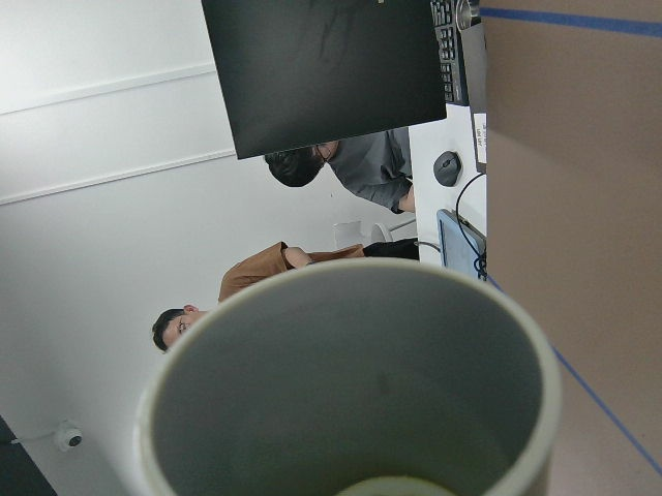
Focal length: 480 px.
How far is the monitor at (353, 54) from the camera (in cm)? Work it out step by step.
Physical size ≈ 31.2 cm
Endpoints: (220, 80), (435, 39)
Size in pixels = sqrt((435 - 220)^2 + (80 - 39)^2) = 219 px
Distance = focal length * physical size / size in pixels = 480 * 31.2 / 219 = 68.4 cm
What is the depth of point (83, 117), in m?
2.354
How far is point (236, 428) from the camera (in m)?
0.133
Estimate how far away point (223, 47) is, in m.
0.642
